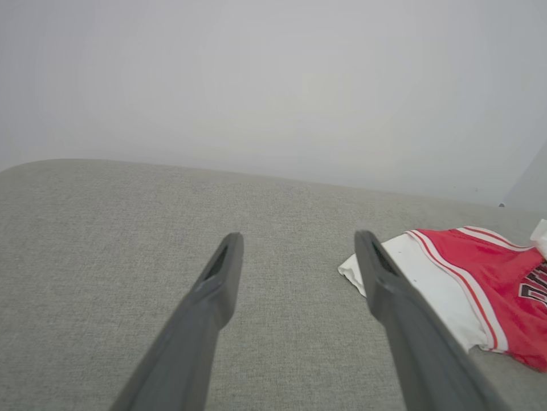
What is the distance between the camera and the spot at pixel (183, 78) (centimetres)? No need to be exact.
48
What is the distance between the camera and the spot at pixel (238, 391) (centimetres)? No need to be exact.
19
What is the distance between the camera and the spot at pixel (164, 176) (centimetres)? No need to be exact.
39
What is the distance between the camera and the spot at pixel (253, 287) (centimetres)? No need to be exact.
25
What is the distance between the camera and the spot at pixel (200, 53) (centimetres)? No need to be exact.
46
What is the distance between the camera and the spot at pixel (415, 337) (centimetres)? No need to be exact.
6
